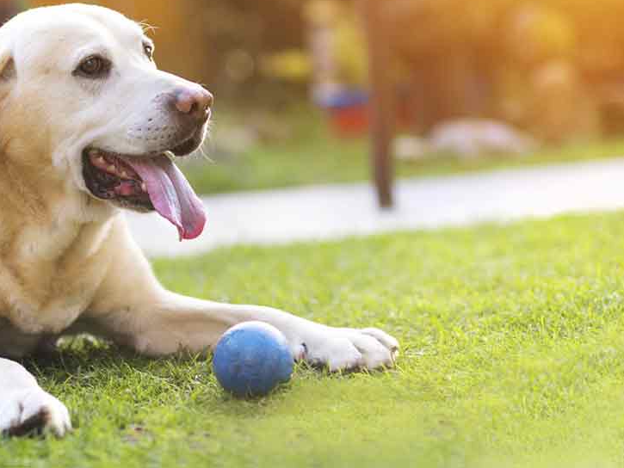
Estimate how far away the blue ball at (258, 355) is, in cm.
255.3
